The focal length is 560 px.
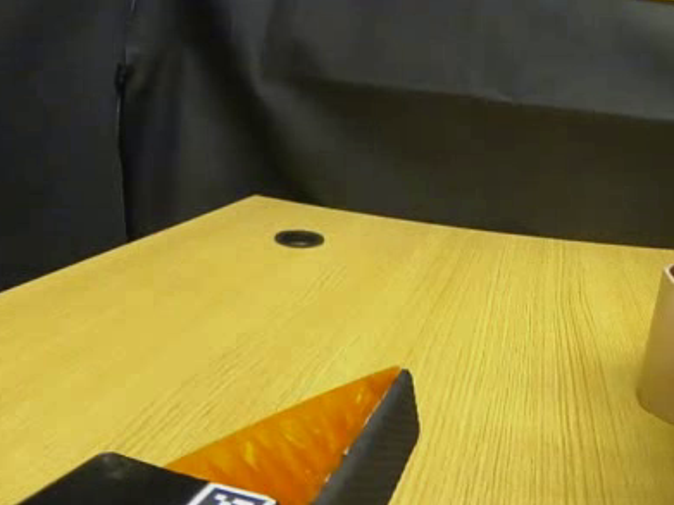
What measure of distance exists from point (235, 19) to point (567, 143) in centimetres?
47.7

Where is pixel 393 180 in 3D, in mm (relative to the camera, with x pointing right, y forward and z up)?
(70, 680, 102)

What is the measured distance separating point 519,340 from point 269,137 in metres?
0.48

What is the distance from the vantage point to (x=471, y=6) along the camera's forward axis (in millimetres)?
575

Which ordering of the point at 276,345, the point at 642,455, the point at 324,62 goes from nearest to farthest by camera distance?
the point at 642,455
the point at 276,345
the point at 324,62

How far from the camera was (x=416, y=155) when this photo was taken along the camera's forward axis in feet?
2.16

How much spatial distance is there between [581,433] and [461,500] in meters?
0.09

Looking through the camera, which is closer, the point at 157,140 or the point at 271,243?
the point at 271,243

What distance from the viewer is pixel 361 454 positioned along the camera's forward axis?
11.7 cm

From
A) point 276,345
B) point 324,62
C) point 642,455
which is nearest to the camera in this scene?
point 642,455

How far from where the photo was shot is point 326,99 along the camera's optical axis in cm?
67.3

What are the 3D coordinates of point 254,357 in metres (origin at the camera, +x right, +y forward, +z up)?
(-0.057, 0.350, -0.076)

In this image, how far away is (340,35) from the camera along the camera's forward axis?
25.35 inches

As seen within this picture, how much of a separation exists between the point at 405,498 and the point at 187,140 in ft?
2.17

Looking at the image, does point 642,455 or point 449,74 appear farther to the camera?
point 449,74

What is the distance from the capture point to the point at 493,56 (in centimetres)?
57.9

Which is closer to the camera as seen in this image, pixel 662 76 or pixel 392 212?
pixel 662 76

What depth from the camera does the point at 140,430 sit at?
26.5 cm

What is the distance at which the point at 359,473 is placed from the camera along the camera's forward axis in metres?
0.11

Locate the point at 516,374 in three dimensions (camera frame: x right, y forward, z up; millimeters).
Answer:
(107, 331, -91)

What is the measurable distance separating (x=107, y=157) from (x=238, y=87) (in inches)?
9.25

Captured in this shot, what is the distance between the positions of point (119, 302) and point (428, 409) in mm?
249

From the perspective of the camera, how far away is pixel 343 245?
57.7 centimetres
